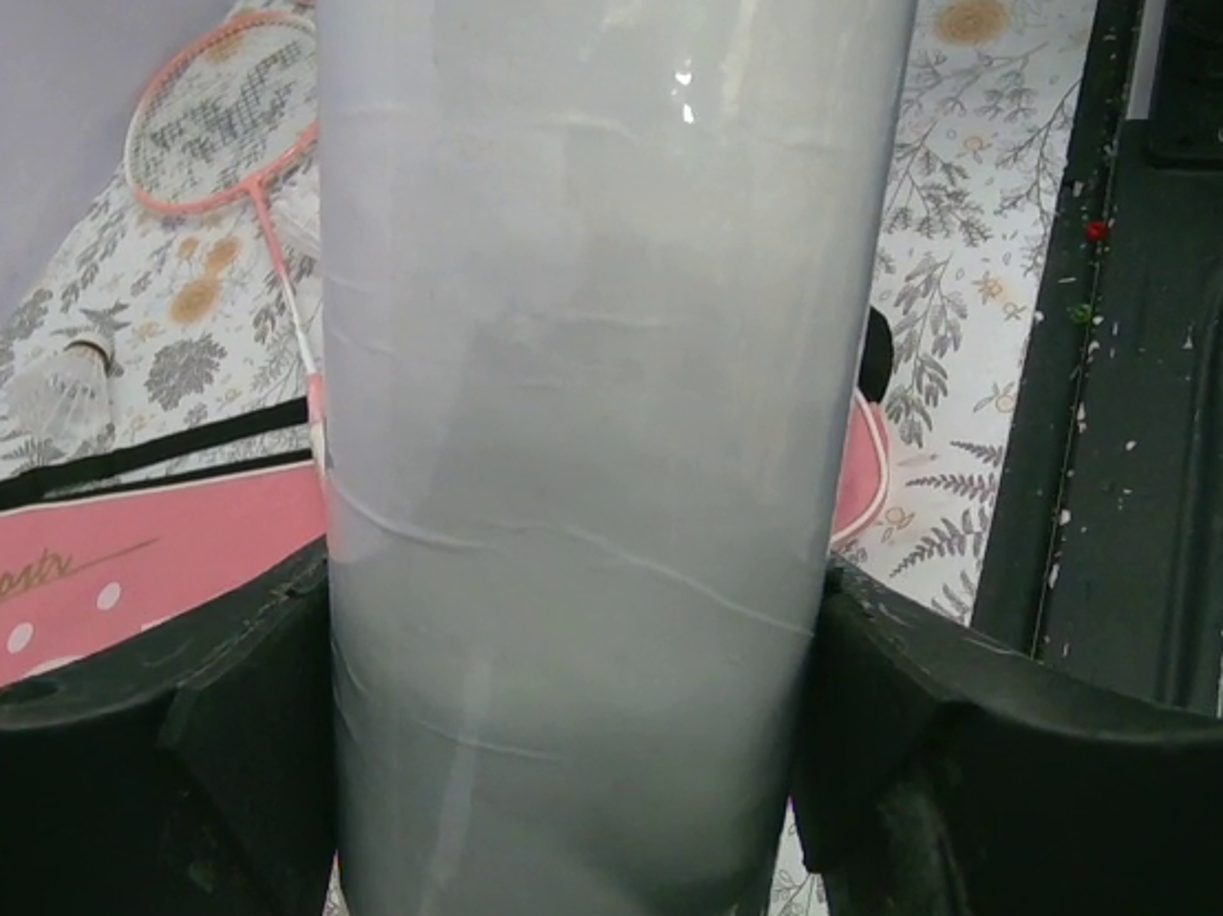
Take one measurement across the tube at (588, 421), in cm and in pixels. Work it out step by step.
True span ≈ 5.4 cm
Opposite edges: (330, 421), (844, 421)
Span in pixels = 844 - 330 = 514 px
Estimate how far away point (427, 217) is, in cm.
7.6
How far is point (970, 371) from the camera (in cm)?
39.9
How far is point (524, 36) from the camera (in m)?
0.070
